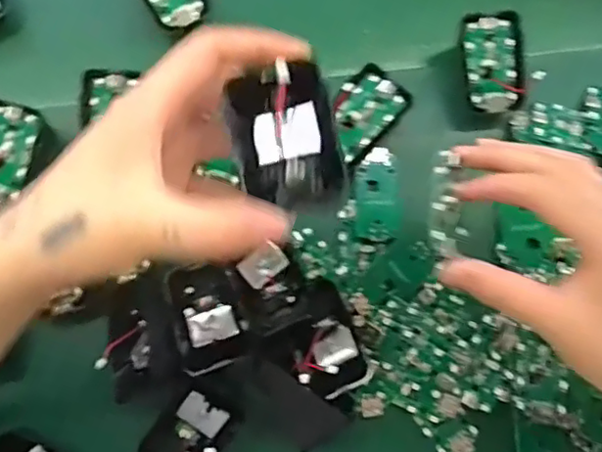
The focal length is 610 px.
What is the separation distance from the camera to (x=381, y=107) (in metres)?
0.404

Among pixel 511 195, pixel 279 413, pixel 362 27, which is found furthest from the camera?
pixel 362 27

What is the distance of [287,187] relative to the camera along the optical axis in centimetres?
26.0

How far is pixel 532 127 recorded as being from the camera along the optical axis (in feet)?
1.407

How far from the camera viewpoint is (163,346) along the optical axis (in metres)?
0.388

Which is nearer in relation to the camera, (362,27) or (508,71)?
(508,71)

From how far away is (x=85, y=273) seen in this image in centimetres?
23.8

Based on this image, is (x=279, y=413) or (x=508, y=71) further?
(x=508, y=71)

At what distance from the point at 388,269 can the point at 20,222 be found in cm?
24.9

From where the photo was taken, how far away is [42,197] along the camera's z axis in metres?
0.239

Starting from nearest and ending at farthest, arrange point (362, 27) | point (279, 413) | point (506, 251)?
point (279, 413) → point (506, 251) → point (362, 27)

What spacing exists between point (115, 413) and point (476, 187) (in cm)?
27.1

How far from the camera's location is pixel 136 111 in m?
0.244

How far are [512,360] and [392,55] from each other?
0.956 ft

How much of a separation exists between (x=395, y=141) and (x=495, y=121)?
0.239 ft

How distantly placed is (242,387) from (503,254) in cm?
19.7

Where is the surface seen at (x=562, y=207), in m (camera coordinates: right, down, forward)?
(0.125, -0.009, 0.292)

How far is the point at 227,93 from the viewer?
0.867 feet

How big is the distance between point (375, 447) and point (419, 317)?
92mm

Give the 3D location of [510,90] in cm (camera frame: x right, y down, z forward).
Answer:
(14.7, -9.5, 42.2)

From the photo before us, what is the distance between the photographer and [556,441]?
411 millimetres

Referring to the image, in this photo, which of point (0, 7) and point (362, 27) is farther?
point (362, 27)

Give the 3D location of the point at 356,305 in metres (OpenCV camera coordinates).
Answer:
(0.037, 0.053, 0.409)
